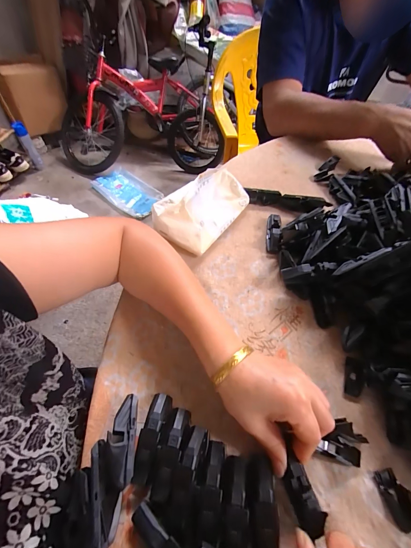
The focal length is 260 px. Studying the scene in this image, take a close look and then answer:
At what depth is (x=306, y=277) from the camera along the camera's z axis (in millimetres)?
325

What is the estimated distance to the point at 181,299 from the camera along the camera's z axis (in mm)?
273

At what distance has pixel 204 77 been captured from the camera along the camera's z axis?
1.658 meters

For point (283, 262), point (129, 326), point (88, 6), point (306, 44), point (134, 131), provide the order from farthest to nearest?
point (134, 131) > point (88, 6) > point (306, 44) > point (283, 262) > point (129, 326)

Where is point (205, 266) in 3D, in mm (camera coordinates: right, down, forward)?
(0, -10, 374)

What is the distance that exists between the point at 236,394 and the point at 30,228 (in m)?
0.241

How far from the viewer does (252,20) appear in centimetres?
201.9

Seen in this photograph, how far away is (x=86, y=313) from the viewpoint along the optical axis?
45.47 inches

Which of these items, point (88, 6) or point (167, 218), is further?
point (88, 6)

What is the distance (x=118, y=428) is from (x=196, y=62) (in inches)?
81.34

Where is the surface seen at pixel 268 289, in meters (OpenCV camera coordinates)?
(0.087, 0.022, 0.355)

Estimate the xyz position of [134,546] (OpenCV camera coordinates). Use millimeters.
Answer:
(-59, 227, 217)

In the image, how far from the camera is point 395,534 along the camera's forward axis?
0.216 metres

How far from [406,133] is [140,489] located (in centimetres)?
62.1

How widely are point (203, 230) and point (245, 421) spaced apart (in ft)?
0.811

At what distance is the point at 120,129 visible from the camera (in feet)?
5.379

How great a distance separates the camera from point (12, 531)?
19.7 cm

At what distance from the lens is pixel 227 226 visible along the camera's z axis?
1.340 feet

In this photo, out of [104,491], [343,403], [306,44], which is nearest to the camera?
[104,491]

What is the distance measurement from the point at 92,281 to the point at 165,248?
0.092 metres

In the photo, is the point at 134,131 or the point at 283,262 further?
the point at 134,131

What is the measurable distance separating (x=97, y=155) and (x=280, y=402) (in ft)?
6.374

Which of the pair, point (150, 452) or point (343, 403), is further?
point (343, 403)
